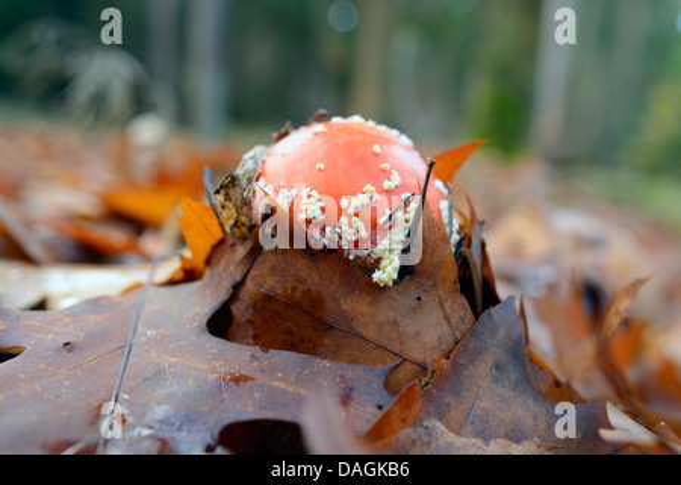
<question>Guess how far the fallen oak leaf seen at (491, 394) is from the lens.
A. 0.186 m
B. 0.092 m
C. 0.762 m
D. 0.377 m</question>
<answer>A. 0.186 m</answer>
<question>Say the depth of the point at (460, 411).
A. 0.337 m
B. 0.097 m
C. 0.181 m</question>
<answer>C. 0.181 m</answer>
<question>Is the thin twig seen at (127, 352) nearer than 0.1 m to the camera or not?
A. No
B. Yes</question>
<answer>A. No</answer>
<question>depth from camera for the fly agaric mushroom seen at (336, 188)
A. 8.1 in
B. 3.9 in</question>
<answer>A. 8.1 in</answer>
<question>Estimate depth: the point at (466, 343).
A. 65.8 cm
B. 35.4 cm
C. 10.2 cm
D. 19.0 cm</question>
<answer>D. 19.0 cm</answer>
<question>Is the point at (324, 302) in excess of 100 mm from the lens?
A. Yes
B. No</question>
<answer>A. Yes</answer>
